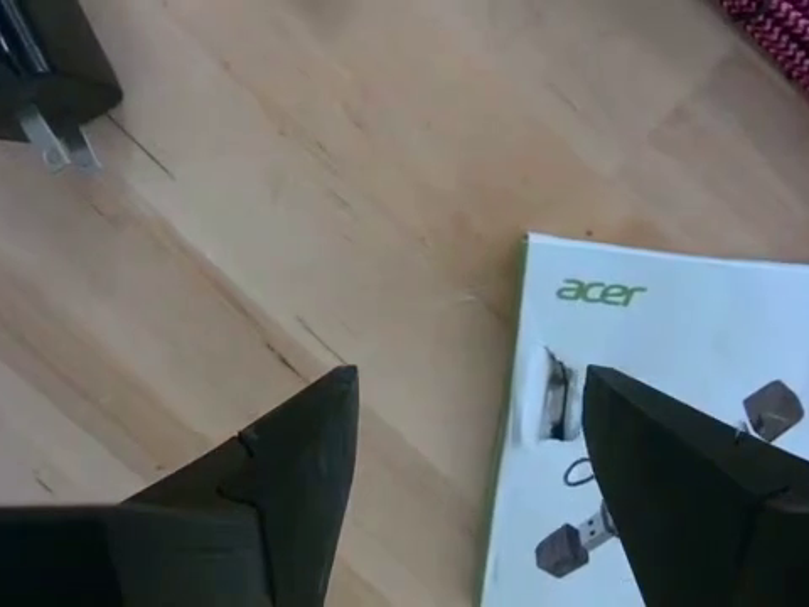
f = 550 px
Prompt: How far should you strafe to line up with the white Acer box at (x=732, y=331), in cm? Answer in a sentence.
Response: In the left-right direction, the white Acer box at (x=732, y=331) is displaced from the claw by 6.4 centimeters to the right.

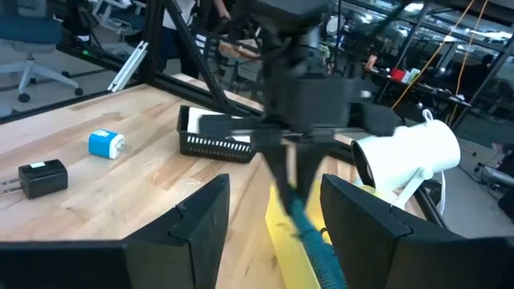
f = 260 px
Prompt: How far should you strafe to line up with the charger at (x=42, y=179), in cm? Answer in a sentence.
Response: In the left-right direction, the charger at (x=42, y=179) is displaced from the claw by 25.2 centimeters to the left.

